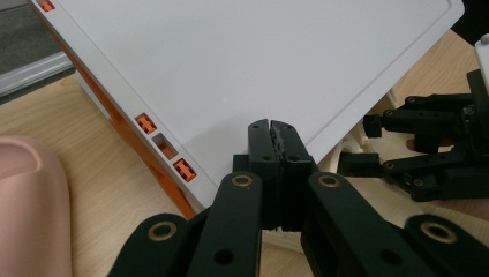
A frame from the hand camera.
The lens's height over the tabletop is 27.1 cm.
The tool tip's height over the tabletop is 17.2 cm.
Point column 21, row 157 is 3.1 cm above the tabletop.
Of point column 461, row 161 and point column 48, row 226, point column 461, row 161 is higher.
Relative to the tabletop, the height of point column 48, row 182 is 3.4 cm.
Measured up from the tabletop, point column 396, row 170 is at 11.6 cm.
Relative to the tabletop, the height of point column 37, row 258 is 4.4 cm.
